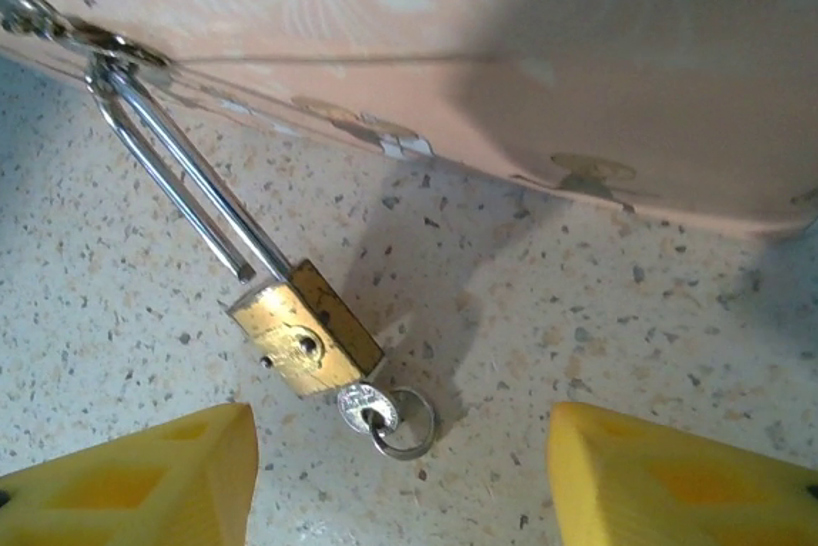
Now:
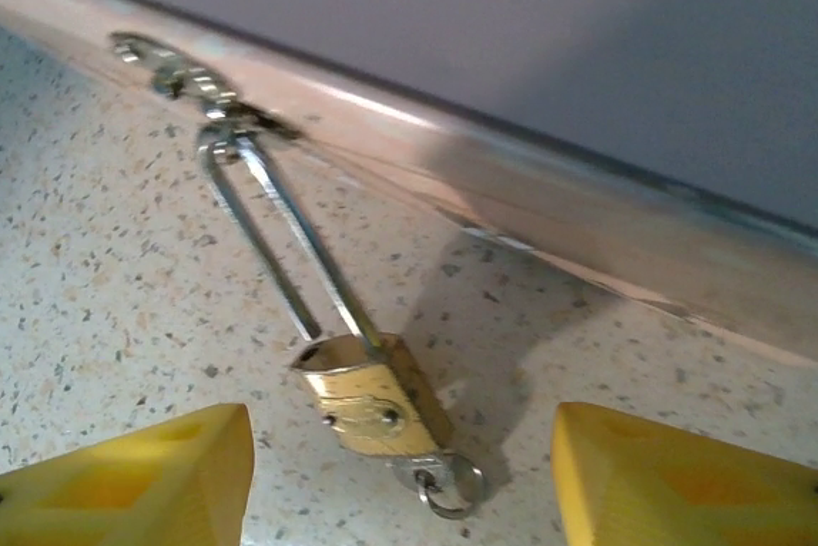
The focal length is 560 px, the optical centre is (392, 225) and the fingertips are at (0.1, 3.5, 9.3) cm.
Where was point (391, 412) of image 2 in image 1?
[306, 339]
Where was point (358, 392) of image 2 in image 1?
[274, 321]
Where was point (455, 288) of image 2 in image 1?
[396, 220]
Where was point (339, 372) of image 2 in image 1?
[253, 303]
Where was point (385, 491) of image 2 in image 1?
[341, 437]
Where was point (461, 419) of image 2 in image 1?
[410, 355]
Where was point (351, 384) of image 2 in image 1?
[265, 313]
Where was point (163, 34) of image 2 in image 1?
out of view
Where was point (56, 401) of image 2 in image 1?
[63, 384]
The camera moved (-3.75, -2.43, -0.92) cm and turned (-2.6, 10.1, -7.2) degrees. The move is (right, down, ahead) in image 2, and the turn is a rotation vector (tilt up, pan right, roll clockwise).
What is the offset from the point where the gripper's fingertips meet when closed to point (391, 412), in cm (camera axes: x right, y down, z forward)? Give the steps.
In image 1: (306, 339)
Lens distortion: small
Corrected for the turn = (306, 339) rotated by (2.6, -10.1, 7.2) degrees = (190, 299)
Parallax in x = 190 − 391 = -201 px
Pixels from centre = 190 − 392 = -202 px
Depth = (focal length × move right − pixels from centre × move ahead) / parallax = (560 × (-3.75) − (-202) × (-0.92)) / (-201) = (-2100 − 185.84) / (-201) = -2285.84 / (-201) = 11.4 cm
Right of the camera = (x − centre x) × depth / focal length = (391 − 392) × 11.4 / 560 = 0.0 cm
Down from the camera = (y − centre y) × depth / focal length = (412 − 225) × 11.4 / 560 = 3.8 cm
From the fingertips = (right, down, depth) − fingertips = (0.0, 3.8, 11.4) − (0.1, 3.5, 9.3) = (-0.1, 0.3, 2.1) cm
Would closing now pinch that exact spot? no
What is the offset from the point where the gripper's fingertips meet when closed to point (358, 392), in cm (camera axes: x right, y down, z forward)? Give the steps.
In image 1: (274, 321)
Lens distortion: small
Corrected for the turn = (274, 321) rotated by (2.6, -10.1, 7.2) degrees = (157, 277)
Parallax in x = 157 − 358 = -201 px
Pixels from centre = 157 − 392 = -235 px
Depth = (focal length × move right − pixels from centre × move ahead) / parallax = (560 × (-3.75) − (-235) × (-0.92)) / (-201) = (-2100 − 216.2) / (-201) = -2316.2 / (-201) = 11.5 cm
Right of the camera = (x − centre x) × depth / focal length = (358 − 392) × 11.5 / 560 = -0.7 cm
Down from the camera = (y − centre y) × depth / focal length = (392 − 225) × 11.5 / 560 = 3.4 cm
From the fingertips = (right, down, depth) − fingertips = (-0.7, 3.4, 11.5) − (0.1, 3.5, 9.3) = (-0.8, -0.1, 2.2) cm
Would closing now pinch that exact spot? no
